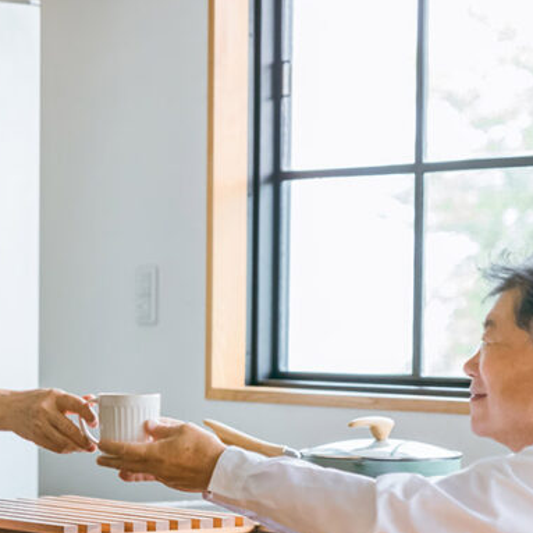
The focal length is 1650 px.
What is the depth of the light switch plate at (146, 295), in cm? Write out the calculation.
Endpoints: (148, 264), (146, 327)
Real span ≈ 18.4 cm
Span in the image = √((148 - 146)² + (327 - 264)²) = 63 px
Depth = focal length × real span / span in the image = 1650 × 18.4 / 63 = 481.9 cm
